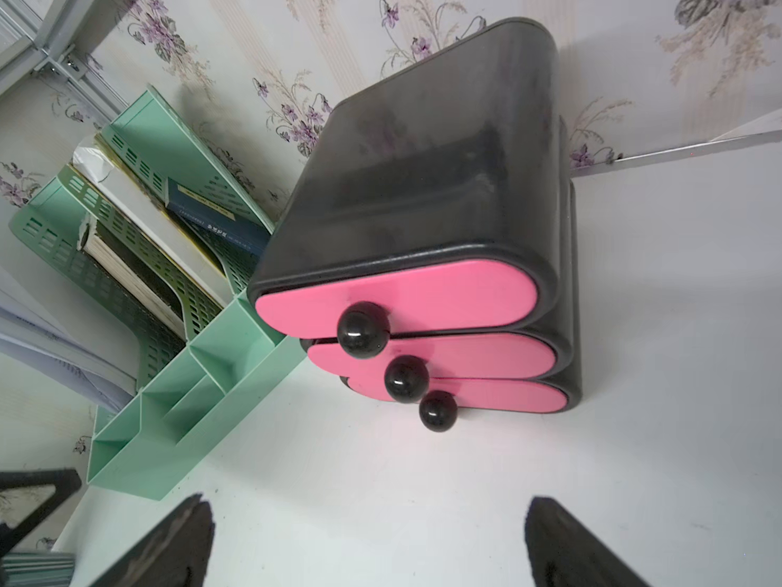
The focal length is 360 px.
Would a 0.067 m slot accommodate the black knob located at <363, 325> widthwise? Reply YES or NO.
YES
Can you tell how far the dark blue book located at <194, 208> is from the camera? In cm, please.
around 49.4 cm
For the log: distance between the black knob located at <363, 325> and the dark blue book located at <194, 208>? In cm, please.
around 40.4 cm
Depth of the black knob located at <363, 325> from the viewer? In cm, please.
around 19.5 cm
